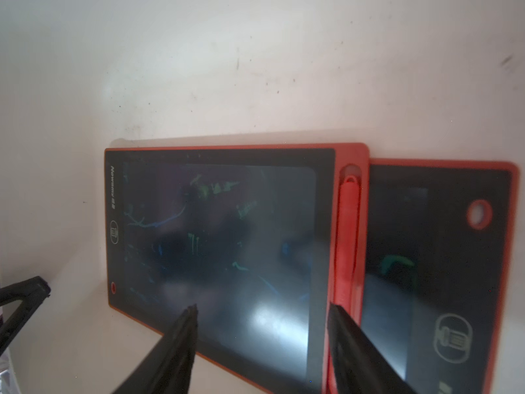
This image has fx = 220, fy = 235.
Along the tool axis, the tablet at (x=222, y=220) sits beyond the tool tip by 2.5 inches.
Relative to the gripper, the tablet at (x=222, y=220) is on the left.
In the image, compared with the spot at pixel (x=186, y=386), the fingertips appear higher.
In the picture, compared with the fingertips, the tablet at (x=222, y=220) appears higher.
